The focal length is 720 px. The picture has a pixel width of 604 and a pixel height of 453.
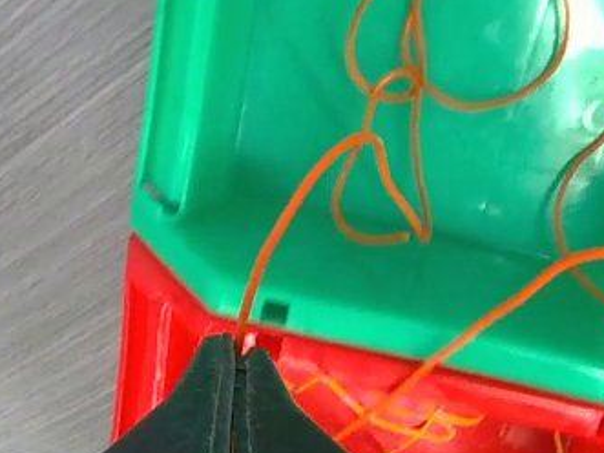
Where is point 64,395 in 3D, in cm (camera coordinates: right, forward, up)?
(-10.0, 29.1, -7.1)

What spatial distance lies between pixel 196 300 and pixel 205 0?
0.081 m

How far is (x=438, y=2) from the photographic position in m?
0.230

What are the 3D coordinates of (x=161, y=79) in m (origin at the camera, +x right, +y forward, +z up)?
(-0.042, 0.213, 0.043)

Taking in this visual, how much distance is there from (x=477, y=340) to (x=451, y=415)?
93 mm

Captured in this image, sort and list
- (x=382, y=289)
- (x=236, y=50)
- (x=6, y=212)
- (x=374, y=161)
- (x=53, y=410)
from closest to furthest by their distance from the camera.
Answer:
(x=382, y=289) < (x=236, y=50) < (x=374, y=161) < (x=6, y=212) < (x=53, y=410)

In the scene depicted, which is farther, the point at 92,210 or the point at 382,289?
the point at 92,210

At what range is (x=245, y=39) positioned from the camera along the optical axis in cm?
23.1

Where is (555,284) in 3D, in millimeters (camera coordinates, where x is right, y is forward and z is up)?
(78, 227, -18)

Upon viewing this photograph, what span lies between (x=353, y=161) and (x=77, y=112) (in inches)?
3.94

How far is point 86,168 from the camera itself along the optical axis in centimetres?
26.1

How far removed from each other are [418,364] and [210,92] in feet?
0.320

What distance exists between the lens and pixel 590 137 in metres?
0.237

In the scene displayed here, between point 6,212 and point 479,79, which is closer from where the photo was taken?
point 479,79

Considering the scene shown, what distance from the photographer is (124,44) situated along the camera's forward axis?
0.246 m

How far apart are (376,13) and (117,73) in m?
0.090

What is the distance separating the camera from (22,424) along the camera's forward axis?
0.298 m

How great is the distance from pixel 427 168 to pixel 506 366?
8.5cm

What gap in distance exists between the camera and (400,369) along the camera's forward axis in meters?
0.183

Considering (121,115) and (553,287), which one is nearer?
(553,287)

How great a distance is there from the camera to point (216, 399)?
10.8 centimetres

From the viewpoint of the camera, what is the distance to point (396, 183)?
24.7 cm

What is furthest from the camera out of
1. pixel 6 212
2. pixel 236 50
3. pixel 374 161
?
pixel 6 212
